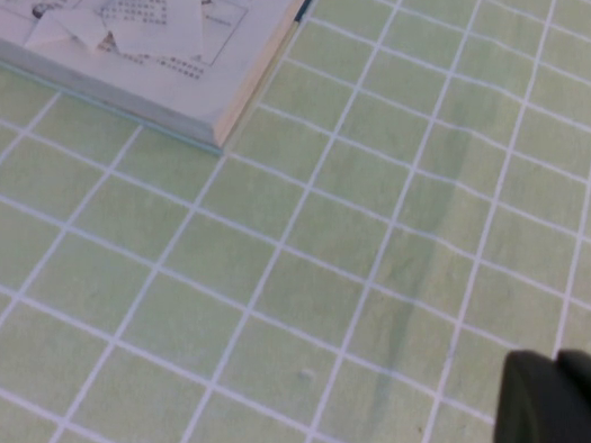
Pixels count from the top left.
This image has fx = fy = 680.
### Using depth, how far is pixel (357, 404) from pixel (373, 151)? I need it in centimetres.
Approx. 14.4 centimetres.

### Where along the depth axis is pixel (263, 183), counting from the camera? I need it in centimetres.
Approx. 36.2 centimetres.

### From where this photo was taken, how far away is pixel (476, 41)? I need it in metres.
Approx. 0.443 metres.

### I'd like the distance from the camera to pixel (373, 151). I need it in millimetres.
Approx. 385 millimetres.

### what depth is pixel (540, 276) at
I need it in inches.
Approx. 14.2 inches.

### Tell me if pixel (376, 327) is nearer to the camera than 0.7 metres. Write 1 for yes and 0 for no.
1

